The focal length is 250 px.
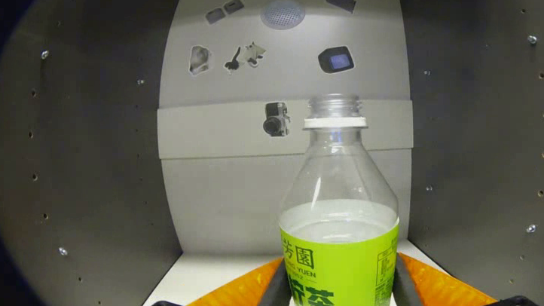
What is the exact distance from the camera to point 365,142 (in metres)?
0.296

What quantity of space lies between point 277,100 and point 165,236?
0.261 meters

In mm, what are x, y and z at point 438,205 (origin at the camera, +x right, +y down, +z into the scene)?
(191, 74, 227)

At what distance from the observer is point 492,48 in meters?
0.118

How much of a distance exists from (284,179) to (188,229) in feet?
0.559

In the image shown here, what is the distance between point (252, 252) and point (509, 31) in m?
0.416

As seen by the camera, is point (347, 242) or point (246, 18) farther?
point (246, 18)

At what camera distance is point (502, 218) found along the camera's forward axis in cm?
12.2

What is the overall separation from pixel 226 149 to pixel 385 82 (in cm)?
23.9

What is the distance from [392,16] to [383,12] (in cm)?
1.8

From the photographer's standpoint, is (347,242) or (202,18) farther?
(202,18)

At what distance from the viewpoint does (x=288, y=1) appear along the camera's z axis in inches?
11.59

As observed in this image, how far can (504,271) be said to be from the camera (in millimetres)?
105

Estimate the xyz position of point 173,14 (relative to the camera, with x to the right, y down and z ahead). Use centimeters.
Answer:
(-17.8, -24.0, 30.3)

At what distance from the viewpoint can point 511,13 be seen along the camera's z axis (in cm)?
8.0

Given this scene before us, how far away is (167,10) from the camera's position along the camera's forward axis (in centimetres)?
28.1

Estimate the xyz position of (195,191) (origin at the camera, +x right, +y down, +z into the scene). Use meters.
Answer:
(-0.107, 0.058, 0.317)

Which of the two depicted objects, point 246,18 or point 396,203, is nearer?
point 396,203

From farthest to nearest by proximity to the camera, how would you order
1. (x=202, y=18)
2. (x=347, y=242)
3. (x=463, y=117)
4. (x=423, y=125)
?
1. (x=202, y=18)
2. (x=423, y=125)
3. (x=463, y=117)
4. (x=347, y=242)

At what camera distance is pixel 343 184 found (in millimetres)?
100

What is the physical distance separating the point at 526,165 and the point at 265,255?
0.334 metres

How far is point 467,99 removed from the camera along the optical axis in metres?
0.166

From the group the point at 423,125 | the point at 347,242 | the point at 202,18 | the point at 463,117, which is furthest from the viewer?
the point at 202,18
